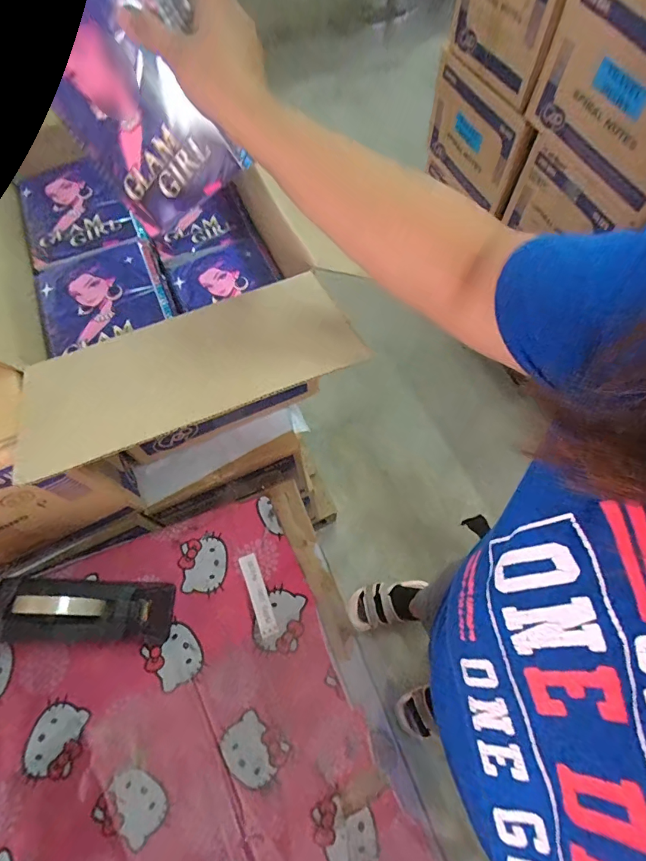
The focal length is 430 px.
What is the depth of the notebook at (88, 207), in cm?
63.1
